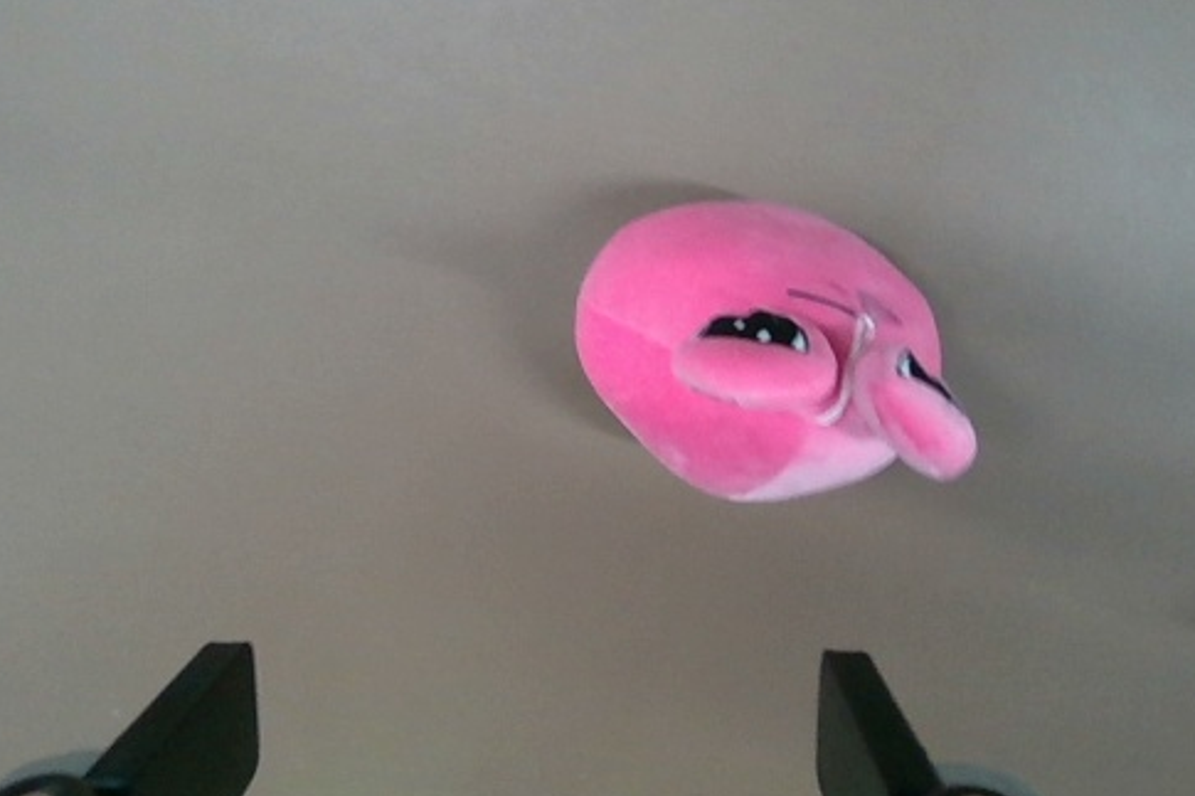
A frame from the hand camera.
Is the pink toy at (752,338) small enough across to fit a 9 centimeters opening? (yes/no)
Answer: no
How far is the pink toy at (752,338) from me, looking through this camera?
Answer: 0.392 meters
